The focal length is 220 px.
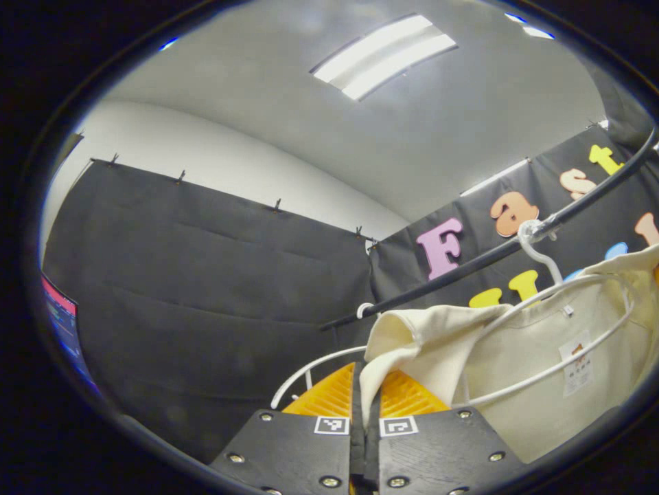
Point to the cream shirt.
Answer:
[544,344]

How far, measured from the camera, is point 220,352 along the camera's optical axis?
2.142 feet

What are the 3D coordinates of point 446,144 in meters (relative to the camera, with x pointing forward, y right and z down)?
(1.881, 1.209, -1.292)

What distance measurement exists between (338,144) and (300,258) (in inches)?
65.47

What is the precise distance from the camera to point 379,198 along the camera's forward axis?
2.832 metres

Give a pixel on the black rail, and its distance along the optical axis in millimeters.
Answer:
[475, 262], 244 millimeters

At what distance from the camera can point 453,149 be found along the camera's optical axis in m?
1.913

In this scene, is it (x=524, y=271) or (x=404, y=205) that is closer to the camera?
(x=524, y=271)

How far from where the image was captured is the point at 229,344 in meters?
0.695

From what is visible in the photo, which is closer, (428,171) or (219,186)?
(219,186)

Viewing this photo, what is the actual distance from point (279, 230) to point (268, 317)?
1.854 ft

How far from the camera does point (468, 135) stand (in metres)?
1.687

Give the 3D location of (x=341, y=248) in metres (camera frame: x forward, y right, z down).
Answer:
(1.402, 0.076, 0.007)

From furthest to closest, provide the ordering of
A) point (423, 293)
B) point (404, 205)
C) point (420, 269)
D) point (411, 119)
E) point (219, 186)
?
point (404, 205), point (411, 119), point (219, 186), point (420, 269), point (423, 293)

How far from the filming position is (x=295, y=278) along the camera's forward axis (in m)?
1.076

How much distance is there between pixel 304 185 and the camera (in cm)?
194.9

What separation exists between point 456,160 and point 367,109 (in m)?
1.208

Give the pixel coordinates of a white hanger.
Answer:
[564, 316]

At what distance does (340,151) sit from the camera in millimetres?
2230

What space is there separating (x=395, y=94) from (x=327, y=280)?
1.943 meters
